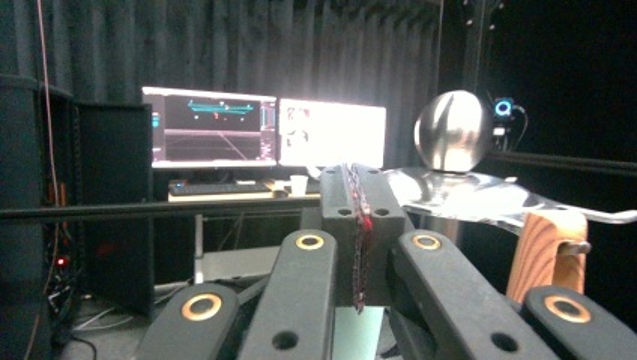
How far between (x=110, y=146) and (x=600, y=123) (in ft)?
6.426

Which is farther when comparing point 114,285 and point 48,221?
point 114,285

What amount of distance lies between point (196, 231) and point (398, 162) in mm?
1596

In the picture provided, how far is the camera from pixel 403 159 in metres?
2.545

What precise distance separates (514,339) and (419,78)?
8.767 feet

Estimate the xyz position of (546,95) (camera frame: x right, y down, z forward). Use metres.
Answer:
(0.870, -0.326, 1.237)

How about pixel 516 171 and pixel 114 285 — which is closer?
pixel 516 171

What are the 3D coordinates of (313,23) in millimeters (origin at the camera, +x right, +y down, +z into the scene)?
(-34, -998, 2062)

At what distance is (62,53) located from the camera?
5.013ft

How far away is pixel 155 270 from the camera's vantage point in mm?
1909

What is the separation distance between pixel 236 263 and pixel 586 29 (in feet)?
5.737

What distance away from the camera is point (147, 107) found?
136.8 centimetres

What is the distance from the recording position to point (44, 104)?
121.1cm

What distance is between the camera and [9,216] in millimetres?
864

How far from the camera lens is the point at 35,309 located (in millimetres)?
1172

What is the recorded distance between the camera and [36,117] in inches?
44.61

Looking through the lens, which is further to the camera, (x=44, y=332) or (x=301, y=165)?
(x=301, y=165)

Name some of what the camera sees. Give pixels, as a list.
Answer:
- wooden handle [546, 255]
